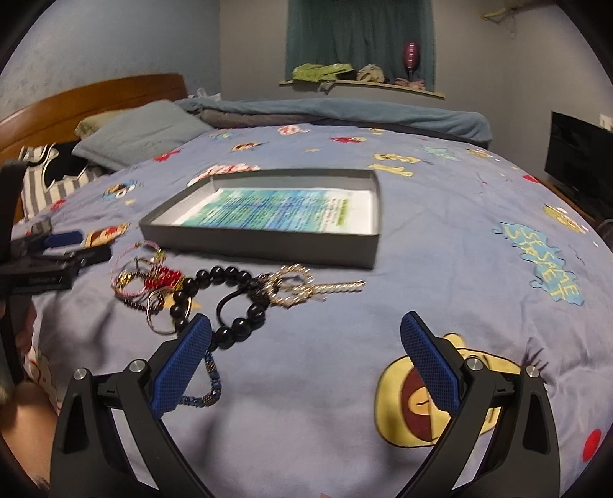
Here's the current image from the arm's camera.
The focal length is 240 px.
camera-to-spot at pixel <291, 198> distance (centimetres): 35
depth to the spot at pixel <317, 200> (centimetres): 33
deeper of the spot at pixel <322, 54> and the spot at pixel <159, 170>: spot at pixel <322, 54>
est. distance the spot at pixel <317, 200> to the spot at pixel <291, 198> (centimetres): 4
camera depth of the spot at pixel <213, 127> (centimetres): 116
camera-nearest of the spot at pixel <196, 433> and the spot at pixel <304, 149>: spot at pixel <196, 433>
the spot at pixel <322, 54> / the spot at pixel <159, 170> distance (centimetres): 258
